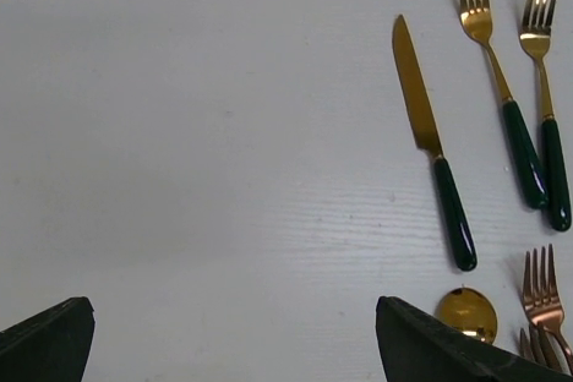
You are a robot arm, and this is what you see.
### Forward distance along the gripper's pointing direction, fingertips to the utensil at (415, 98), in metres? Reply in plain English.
Measured along the approach axis, the fingertips are short of the utensil at (415, 98) by 0.228 m.

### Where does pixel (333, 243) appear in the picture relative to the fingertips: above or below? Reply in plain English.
In the picture, pixel (333, 243) is above the fingertips.

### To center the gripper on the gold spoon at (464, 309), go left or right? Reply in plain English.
The lateral correction needed for the gold spoon at (464, 309) is to the right.

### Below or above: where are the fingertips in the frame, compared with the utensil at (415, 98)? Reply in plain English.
In the frame, the fingertips are below the utensil at (415, 98).

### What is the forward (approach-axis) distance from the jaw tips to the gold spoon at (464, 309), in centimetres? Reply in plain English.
Along where the gripper points, the separation between its tips and the gold spoon at (464, 309) is 9.7 cm.

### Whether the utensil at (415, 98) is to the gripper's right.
yes

